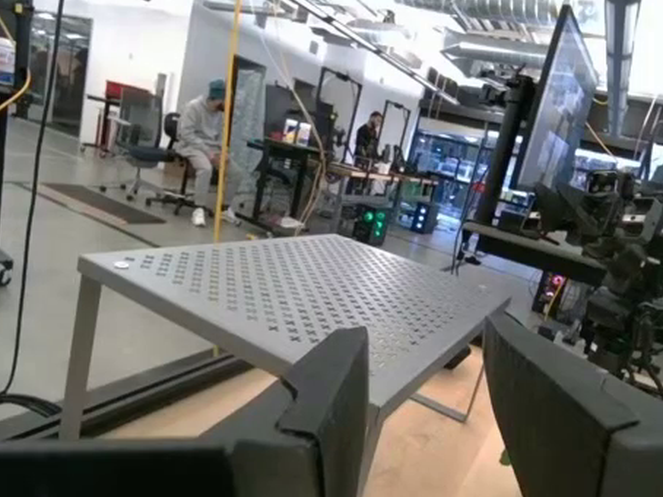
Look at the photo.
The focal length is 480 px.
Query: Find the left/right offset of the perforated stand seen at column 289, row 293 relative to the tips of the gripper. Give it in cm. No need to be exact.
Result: Left 7 cm.
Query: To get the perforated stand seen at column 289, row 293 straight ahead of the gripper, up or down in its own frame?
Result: Down.
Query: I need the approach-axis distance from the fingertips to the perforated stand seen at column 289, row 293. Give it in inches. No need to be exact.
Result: About 8 in.
